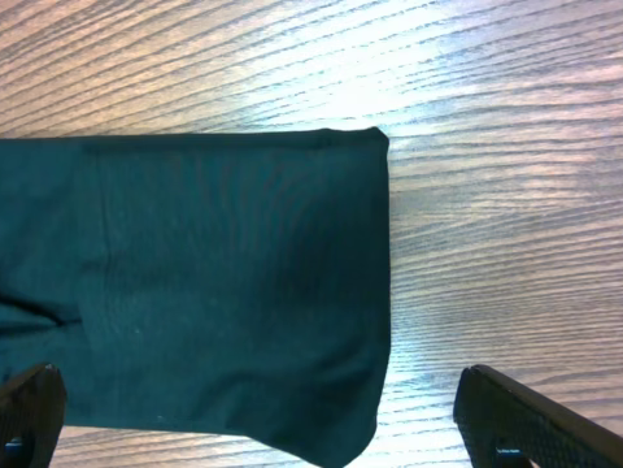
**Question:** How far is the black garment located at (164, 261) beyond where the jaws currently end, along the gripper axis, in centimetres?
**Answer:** Around 16.3 centimetres to go.

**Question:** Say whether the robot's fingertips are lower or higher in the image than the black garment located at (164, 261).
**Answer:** In the image, the robot's fingertips appear lower than the black garment located at (164, 261).

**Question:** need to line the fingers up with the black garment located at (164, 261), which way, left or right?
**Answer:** From what I can see, left.

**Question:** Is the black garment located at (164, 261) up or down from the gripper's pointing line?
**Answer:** Shift down.

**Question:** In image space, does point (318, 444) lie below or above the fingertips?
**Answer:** In the image, point (318, 444) is below the fingertips.

